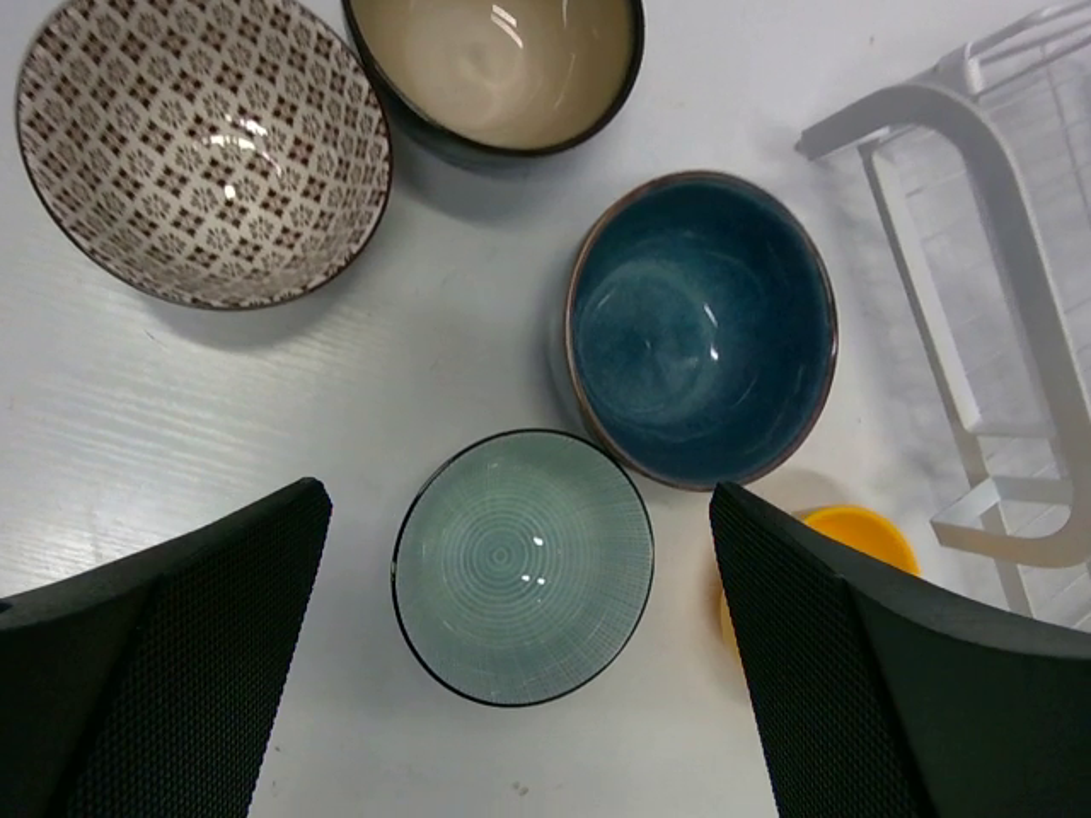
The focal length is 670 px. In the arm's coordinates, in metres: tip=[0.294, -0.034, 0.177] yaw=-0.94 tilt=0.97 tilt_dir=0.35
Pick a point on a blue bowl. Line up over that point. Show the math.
Blue bowl: at (703, 319)
Spot straight below the gripper: (394, 461)
Error right in the picture ≈ 0.159 m
Error up in the picture ≈ 0.076 m
Picture right, in the arm's axes = (cos(yaw), sin(yaw)) = (cos(-0.94), sin(-0.94)) = (0.590, -0.808)
Picture up, in the arm's axes = (-sin(yaw), cos(yaw)) = (0.808, 0.590)
Move = error right × picture right + error up × picture up = 0.159 × (0.590, -0.808) + 0.076 × (0.808, 0.590) = (0.155, -0.084) m
Goal = tip + move = (0.294, -0.034) + (0.155, -0.084) = (0.449, -0.118) m
Length of the move = √(0.155² + (-0.084)²) = 0.176 m
Lined up before the move (within 0.02 m)? 0.176 ≥ 0.02, so no
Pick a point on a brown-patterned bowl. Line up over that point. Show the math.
Brown-patterned bowl: at (207, 137)
Spot straight below the gripper: (394, 461)
Error right in the picture ≈ -0.080 m
Error up in the picture ≈ 0.131 m
Picture right, in the arm's axes = (cos(yaw), sin(yaw)) = (cos(-0.94), sin(-0.94)) = (0.590, -0.808)
Picture up, in the arm's axes = (-sin(yaw), cos(yaw)) = (0.808, 0.590)
Move = error right × picture right + error up × picture up = -0.080 × (0.590, -0.808) + 0.131 × (0.808, 0.590) = (0.059, 0.142) m
Goal = tip + move = (0.294, -0.034) + (0.059, 0.142) = (0.353, 0.108) m
Length of the move = √(0.059² + 0.142²) = 0.154 m
Lined up before the move (within 0.02 m)? 0.154 ≥ 0.02, so no
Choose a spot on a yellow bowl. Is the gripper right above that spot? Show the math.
Yellow bowl: at (854, 527)
Spot straight below the gripper: (394, 461)
Error right in the picture ≈ 0.229 m
Error up in the picture ≈ -0.034 m
Picture right, in the arm's axes = (cos(yaw), sin(yaw)) = (cos(-0.94), sin(-0.94)) = (0.590, -0.808)
Picture up, in the arm's axes = (-sin(yaw), cos(yaw)) = (0.808, 0.590)
Move = error right × picture right + error up × picture up = 0.229 × (0.590, -0.808) + (-0.034) × (0.808, 0.590) = (0.108, -0.205) m
Goal = tip + move = (0.294, -0.034) + (0.108, -0.205) = (0.402, -0.239) m
Length of the move = √(0.108² + (-0.205)²) = 0.232 m
Lined up (within 0.02 m)? 0.232 ≥ 0.02, so no
